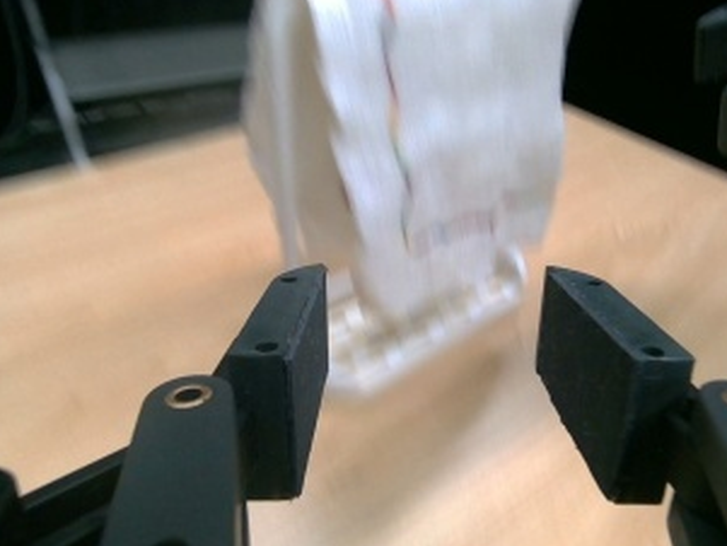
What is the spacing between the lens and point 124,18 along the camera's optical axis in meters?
1.681

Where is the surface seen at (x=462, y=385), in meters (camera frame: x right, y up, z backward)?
(0.054, -0.061, -0.283)

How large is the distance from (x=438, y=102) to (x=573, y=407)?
0.144 meters

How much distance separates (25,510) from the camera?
59 millimetres

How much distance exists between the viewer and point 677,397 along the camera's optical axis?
6.9cm

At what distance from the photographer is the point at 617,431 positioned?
0.073m

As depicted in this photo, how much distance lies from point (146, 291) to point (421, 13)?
0.238 meters

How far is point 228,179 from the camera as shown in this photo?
0.437m

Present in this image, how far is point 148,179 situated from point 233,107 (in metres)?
1.770

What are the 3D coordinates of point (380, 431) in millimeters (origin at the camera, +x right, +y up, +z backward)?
(9, -79, -260)

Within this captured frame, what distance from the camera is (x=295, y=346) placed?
75mm

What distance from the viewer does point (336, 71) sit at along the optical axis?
174 mm

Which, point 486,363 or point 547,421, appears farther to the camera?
point 486,363

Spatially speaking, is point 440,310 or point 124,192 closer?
point 440,310

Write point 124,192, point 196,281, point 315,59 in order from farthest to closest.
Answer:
point 124,192, point 196,281, point 315,59

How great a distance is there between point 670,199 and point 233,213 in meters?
0.370

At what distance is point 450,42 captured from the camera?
0.195m

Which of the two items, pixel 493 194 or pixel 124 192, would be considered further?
pixel 124 192

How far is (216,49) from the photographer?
1.634 metres

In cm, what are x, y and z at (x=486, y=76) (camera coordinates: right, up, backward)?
(5.0, 8.0, -21.2)

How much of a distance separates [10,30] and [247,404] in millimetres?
1961

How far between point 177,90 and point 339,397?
205.3cm

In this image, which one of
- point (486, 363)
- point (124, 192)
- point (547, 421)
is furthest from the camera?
point (124, 192)
